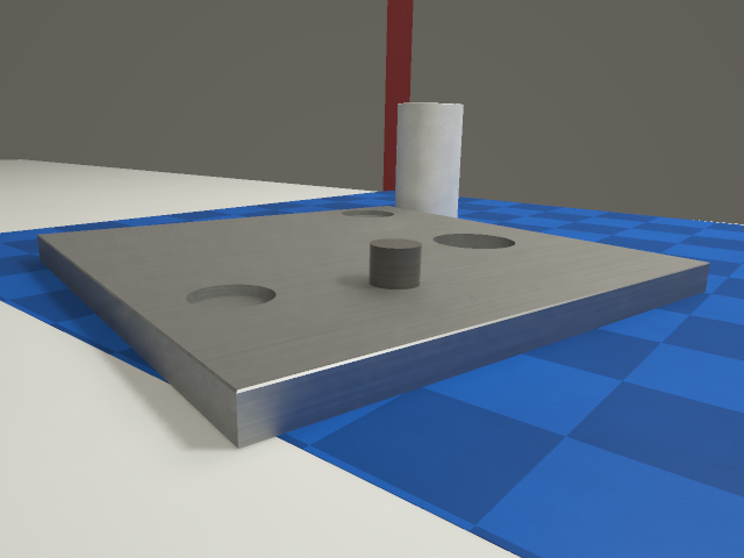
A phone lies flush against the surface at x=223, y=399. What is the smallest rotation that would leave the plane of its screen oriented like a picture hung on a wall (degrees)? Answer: 0 deg
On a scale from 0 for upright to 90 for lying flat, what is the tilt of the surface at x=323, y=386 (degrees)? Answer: 0 deg
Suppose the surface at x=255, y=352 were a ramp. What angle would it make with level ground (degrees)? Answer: 0 deg
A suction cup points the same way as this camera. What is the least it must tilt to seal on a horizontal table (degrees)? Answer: 76 deg
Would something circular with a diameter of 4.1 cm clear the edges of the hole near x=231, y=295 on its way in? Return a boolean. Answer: false
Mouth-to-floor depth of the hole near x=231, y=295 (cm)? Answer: 0.4 cm
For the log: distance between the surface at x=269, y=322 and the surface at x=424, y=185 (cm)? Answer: 25.3 cm
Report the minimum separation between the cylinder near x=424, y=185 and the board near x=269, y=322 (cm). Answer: 0.5 cm
